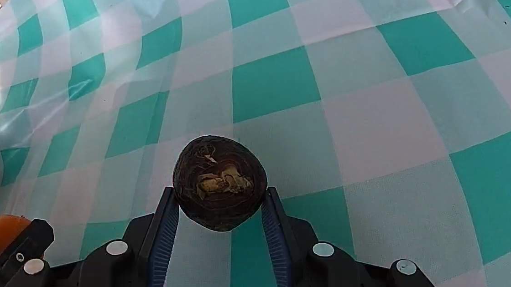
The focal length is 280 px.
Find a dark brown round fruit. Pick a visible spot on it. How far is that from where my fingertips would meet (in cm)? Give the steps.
Where the fingertips would meet: pixel (222, 203), depth ≈ 12.9 cm
Dark brown round fruit: pixel (219, 181), depth ≈ 11.0 cm
Forward = object depth - fingertip depth = 11.0 - 12.9 = -1.9 cm
Right of the fingertips ≈ -0.1 cm
Down from the fingertips ≈ -1.5 cm
Total distance = √(forward² + right² + down²) = √((-1.9)² + (-0.1)² + (-1.5)²) = 2.4 cm
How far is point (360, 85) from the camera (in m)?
0.150
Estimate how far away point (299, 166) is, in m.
0.137
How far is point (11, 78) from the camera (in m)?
0.339
